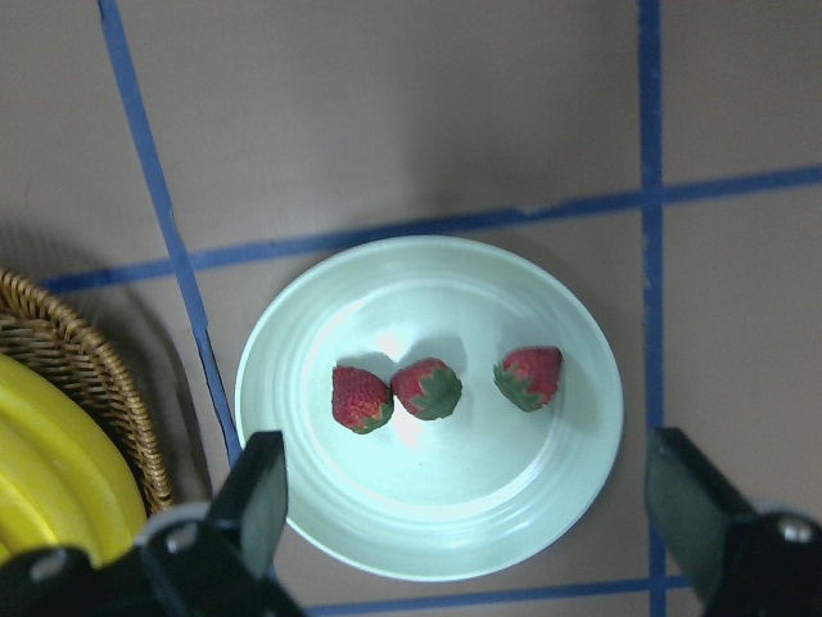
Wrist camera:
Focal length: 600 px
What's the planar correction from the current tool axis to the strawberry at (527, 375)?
Right: 3.7 centimetres / down: 2.2 centimetres
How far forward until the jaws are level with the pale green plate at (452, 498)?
Roughly 16.6 centimetres
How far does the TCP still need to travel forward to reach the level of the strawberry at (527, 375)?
Roughly 12.9 centimetres
